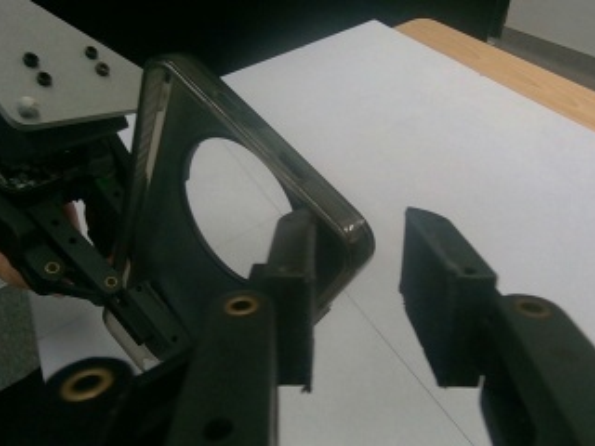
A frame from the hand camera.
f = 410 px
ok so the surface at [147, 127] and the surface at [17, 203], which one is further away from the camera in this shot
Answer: the surface at [17, 203]
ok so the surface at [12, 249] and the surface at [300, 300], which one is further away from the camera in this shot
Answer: the surface at [12, 249]
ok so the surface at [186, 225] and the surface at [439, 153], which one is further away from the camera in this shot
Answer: the surface at [439, 153]
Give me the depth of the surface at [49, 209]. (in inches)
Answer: about 7.0 in
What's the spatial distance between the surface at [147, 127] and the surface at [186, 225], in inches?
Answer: about 1.5 in
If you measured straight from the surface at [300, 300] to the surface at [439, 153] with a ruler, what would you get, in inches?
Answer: about 13.4 in
